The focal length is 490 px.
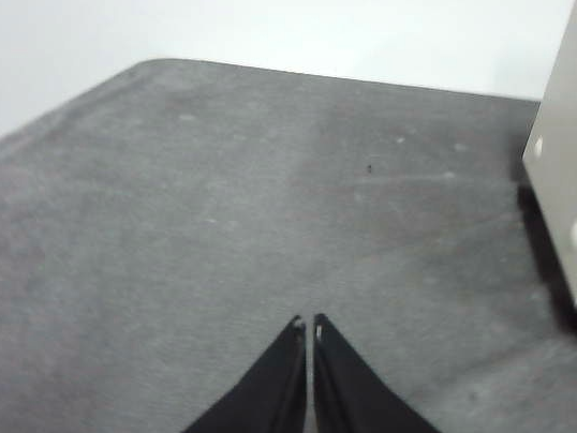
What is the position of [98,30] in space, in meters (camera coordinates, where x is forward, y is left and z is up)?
(0.703, 0.268, 0.263)

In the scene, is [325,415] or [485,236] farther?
[485,236]

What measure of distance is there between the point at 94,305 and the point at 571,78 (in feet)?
1.17

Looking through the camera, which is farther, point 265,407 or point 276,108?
point 276,108

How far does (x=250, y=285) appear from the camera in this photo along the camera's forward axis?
315mm

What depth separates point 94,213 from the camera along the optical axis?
1.231ft

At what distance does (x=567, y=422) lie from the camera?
240 millimetres

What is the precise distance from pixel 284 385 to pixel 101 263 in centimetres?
27.0

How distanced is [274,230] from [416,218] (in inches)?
4.70

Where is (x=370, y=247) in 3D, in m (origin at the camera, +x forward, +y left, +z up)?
(0.358, -0.061, -0.023)

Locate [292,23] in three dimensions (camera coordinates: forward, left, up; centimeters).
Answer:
(66.9, -0.5, 26.6)

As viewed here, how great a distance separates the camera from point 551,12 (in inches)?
23.21

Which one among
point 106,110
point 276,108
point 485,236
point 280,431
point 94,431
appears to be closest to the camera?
point 280,431

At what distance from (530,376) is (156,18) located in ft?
2.16

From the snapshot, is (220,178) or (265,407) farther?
(220,178)

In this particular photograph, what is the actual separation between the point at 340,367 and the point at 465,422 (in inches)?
7.15

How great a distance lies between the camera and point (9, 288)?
0.30 metres

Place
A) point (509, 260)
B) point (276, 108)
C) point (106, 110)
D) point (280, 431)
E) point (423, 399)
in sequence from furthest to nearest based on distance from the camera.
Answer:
point (276, 108)
point (106, 110)
point (509, 260)
point (423, 399)
point (280, 431)

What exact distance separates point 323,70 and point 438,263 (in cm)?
43.0

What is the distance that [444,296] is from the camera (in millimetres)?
315

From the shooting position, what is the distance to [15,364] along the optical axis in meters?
0.26

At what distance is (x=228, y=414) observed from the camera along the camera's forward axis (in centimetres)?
7.8

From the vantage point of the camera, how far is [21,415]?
23.1 centimetres
